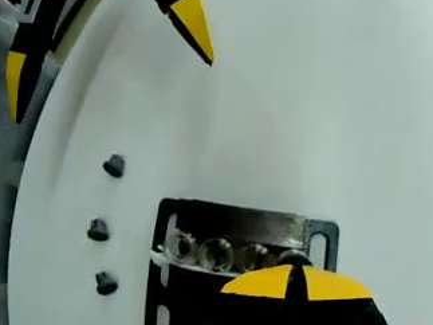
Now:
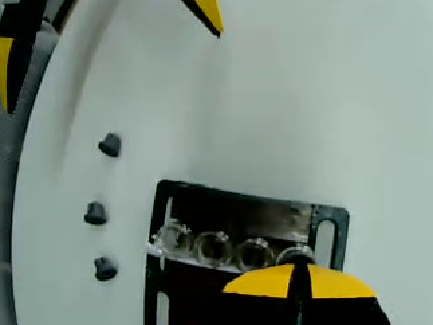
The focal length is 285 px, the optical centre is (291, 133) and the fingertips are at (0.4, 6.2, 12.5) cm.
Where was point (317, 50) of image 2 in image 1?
[301, 77]
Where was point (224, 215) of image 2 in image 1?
[225, 225]
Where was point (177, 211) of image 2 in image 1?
[181, 223]
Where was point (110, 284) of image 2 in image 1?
[111, 299]
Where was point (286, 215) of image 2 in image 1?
[282, 224]
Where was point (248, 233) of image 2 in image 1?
[248, 240]
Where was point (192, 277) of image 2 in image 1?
[195, 283]
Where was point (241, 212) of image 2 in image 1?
[241, 222]
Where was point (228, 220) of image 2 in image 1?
[229, 229]
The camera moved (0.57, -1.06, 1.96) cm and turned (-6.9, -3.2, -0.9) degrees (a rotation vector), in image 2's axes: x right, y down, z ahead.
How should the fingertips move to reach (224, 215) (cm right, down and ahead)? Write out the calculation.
Match in image 1: (225, 225)
Lens distortion: small
Corrected for the turn = (225, 225) rotated by (6.9, 3.2, 0.9) degrees = (242, 187)
Disparity in y = 187 - 215 = -28 px
Pixels from centre = 187 - 133 = 54 px
Depth = (focal length * move down - pixels from centre * move ahead) / disparity = (285 * (-1.06) - 54 * 1.96) / (-28) = (-302.1 - 105.84) / (-28) = -407.94 / (-28) = 14.6 cm
Right of the camera ≈ -3.6 cm
Down from the camera ≈ 4.4 cm
From the fingertips = (right, down, depth) - fingertips = (-3.6, 4.4, 14.6) - (0.4, 6.2, 12.5) = (-4.0, -1.8, 2.1) cm
Between the fingers? no
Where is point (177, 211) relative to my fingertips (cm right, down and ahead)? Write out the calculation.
Match in image 1: (181, 223)
Lens distortion: large, but it mostly cancels out here
Corrected for the turn = (181, 223) rotated by (6.9, 3.2, 0.9) degrees = (201, 184)
Disparity in y = 184 - 211 = -27 px
Pixels from centre = 184 - 133 = 51 px
Depth = (focal length * move down - pixels from centre * move ahead) / disparity = (285 * (-1.06) - 51 * 1.96) / (-27) = (-302.1 - 99.96) / (-27) = -402.06 / (-27) = 14.9 cm
Right of the camera ≈ -6.5 cm
Down from the camera ≈ 4.4 cm
From the fingertips = (right, down, depth) - fingertips = (-6.5, 4.4, 14.9) - (0.4, 6.2, 12.5) = (-6.9, -1.8, 2.4) cm
Between the fingers? no
